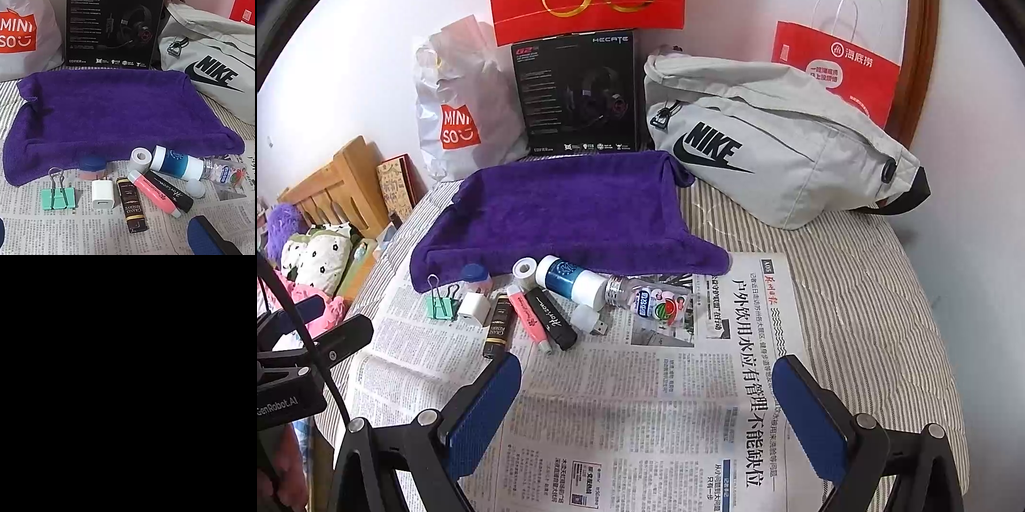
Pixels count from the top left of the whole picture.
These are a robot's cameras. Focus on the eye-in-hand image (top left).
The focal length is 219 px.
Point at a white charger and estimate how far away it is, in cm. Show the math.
Location: (102, 194)
Endpoints: (103, 180), (103, 209)
Size in the image = 209 - 180 = 29 px
Actual size ≈ 3.7 cm
Distance from the camera = focal length · actual size / size in the image = 219 · 3.7 / 29 = 27.9 cm
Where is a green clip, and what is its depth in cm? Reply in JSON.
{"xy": [59, 198], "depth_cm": 26.7}
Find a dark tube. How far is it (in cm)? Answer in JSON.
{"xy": [132, 210], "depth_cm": 26.2}
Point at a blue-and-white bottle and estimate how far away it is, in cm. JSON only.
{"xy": [177, 162], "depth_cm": 28.8}
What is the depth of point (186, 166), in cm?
28.5
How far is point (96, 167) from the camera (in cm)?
27.9
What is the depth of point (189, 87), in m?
0.423
